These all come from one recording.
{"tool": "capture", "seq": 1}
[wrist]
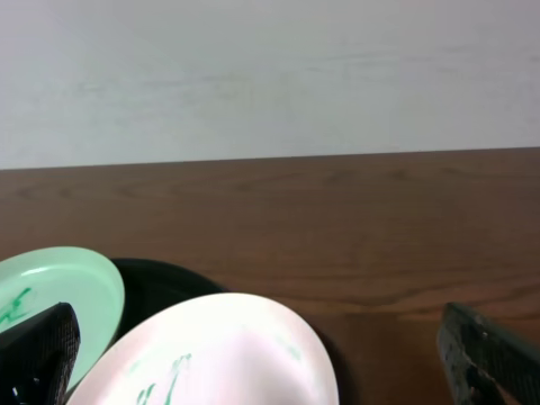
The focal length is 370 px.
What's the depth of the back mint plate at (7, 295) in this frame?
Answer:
0.346 m, roughly.
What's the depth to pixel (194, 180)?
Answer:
It's about 0.646 m away.
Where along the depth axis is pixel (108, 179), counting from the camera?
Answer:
Around 0.693 m.
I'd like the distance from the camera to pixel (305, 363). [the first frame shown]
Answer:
Close to 0.252 m.
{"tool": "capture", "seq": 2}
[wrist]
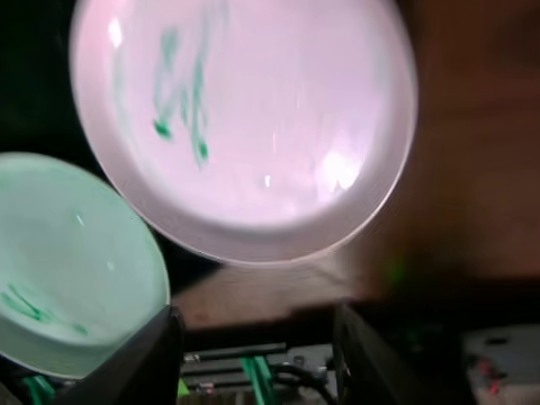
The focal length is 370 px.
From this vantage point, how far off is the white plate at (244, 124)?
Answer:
About 0.220 m from the camera.
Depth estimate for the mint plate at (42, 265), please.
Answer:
I'd estimate 0.281 m.
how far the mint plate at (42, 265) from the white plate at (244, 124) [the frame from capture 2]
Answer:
Approximately 0.202 m.
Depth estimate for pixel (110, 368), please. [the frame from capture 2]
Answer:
I'd say 0.061 m.
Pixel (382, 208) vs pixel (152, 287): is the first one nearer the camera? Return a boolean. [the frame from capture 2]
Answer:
true
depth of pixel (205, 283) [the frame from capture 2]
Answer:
I'd say 0.287 m.
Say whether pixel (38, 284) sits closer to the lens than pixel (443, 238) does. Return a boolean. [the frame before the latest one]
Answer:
true
